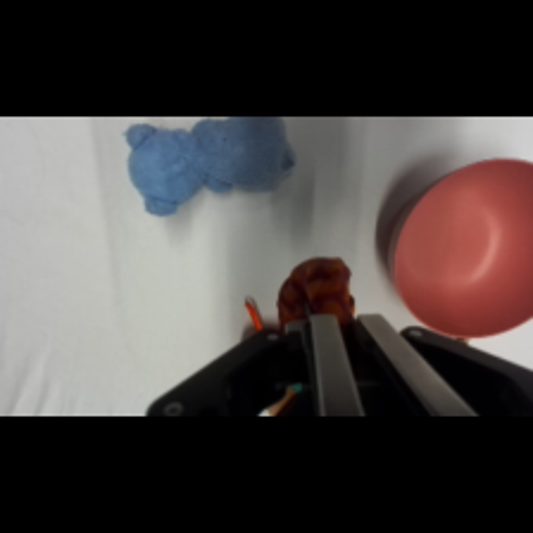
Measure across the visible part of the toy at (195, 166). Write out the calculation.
True size ≈ 14.7 cm
Edge pixels: (129, 172), (293, 158)
Size in pixels = √((293 - 129)² + (172 - 158)²) = 165 px
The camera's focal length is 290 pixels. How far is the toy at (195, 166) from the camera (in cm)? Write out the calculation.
Depth = focal length · true size / size in pixels = 290 · 14.7 / 165 = 25.8 cm
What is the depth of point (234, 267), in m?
0.34
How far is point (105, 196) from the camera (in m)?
0.32
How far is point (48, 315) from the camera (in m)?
0.36
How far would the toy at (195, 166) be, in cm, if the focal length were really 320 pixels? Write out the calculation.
Depth = focal length · true size / size in pixels = 320 · 14.7 / 165 = 28.5 cm
